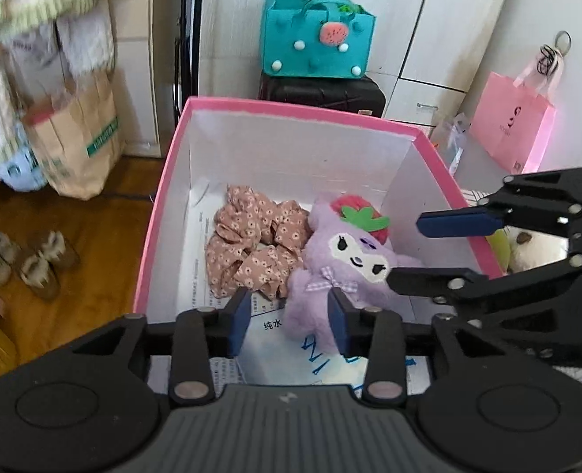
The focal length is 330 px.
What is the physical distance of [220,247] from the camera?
251 millimetres

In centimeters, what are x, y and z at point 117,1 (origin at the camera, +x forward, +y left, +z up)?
(74.9, 56.3, 74.7)

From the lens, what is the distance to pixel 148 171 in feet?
3.99

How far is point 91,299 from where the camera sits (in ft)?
2.88

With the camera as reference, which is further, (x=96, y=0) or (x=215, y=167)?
(x=96, y=0)

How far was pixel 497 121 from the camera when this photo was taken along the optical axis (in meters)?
0.89

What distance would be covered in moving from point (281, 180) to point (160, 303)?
0.17m

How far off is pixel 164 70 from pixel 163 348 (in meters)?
1.25

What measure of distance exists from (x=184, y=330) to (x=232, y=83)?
41.19 inches

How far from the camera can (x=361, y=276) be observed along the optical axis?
23.0 centimetres

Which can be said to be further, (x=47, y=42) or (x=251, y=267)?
(x=47, y=42)

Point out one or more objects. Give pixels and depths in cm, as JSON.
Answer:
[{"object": "white plush", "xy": [536, 246], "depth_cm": 29.7}]

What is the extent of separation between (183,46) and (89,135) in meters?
0.40

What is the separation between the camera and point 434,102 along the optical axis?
45.19 inches

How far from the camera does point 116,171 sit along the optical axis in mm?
1172

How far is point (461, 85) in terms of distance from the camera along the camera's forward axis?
3.592 feet

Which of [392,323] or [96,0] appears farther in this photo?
[96,0]

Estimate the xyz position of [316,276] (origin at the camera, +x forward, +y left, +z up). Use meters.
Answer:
(0.231, -0.018, -0.028)
